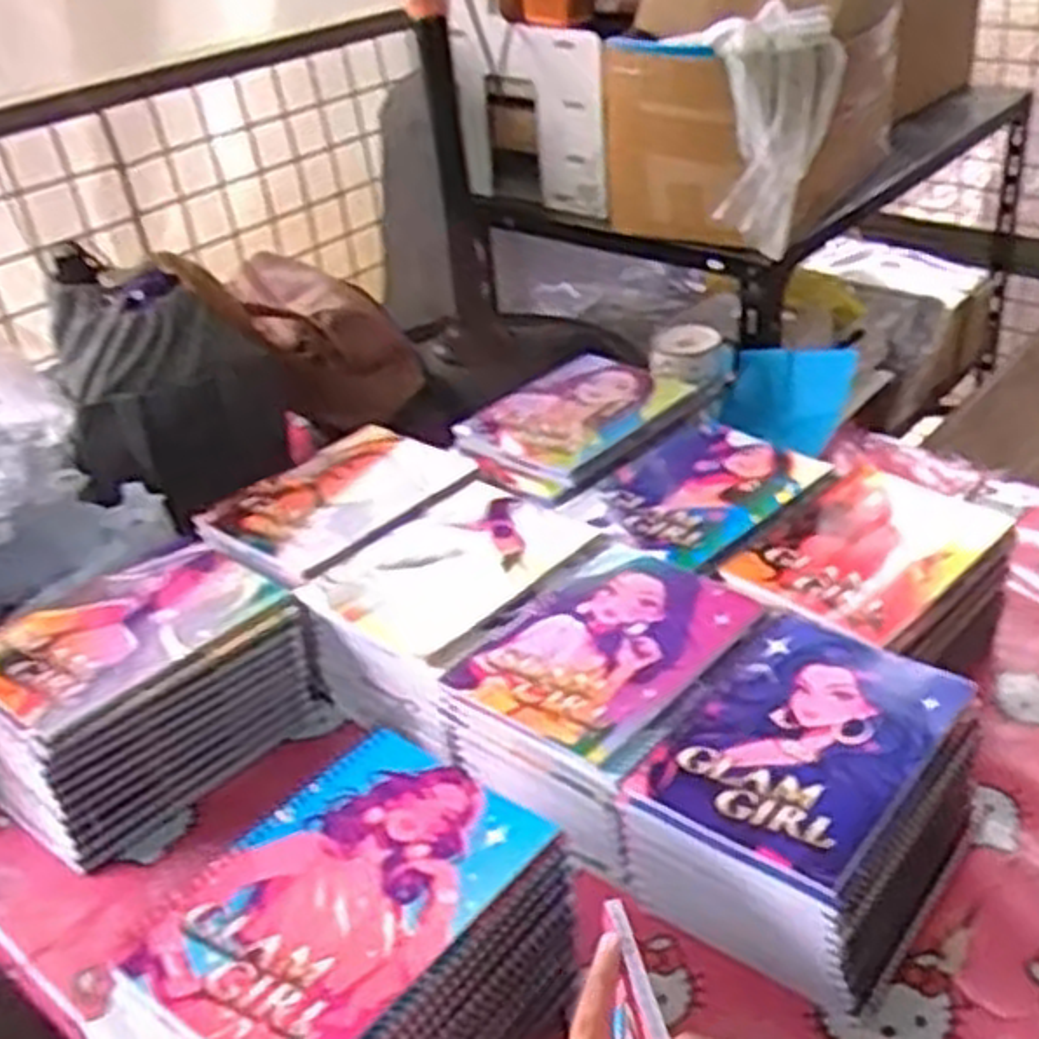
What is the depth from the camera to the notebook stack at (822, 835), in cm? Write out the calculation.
Edge pixels: (888, 650), (724, 954)
Actual size parallel to the image plane ≈ 22.8 cm
Size in the image = sqrt((888 - 724)^2 + (954 - 650)^2) = 345 px
Focal length ≈ 1150 px
Depth = focal length * actual size / size in the image = 1150 * 22.8 / 345 = 76.0 cm
